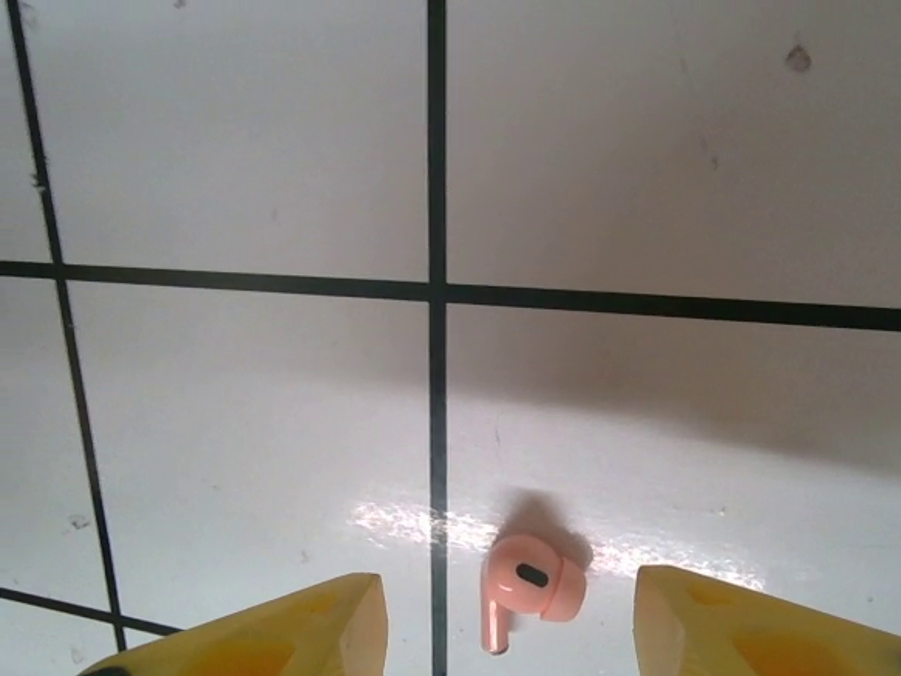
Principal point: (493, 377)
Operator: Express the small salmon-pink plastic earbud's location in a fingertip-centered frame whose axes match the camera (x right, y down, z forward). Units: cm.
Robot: (0.5, 0.8, 3.6)
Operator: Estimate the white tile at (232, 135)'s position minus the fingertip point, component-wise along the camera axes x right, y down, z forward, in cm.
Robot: (-5.7, -8.6, 3.5)
